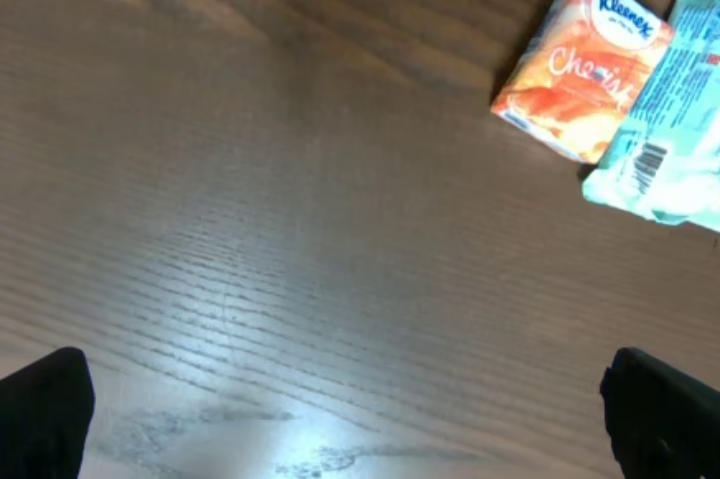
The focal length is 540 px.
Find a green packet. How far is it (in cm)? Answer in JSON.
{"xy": [681, 170], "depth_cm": 24.8}
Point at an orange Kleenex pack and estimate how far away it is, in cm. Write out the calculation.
Pixel: (597, 48)
Endpoints: (535, 38), (635, 99)
Span in pixels = sqrt((635 - 535)^2 + (99 - 38)^2) = 117 px
Physical span ≈ 5.3 cm
Depth = focal length * physical span / span in pixels = 540 * 5.3 / 117 = 24.5 cm
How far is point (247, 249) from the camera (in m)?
0.268
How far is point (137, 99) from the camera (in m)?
0.257
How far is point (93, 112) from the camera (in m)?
0.256
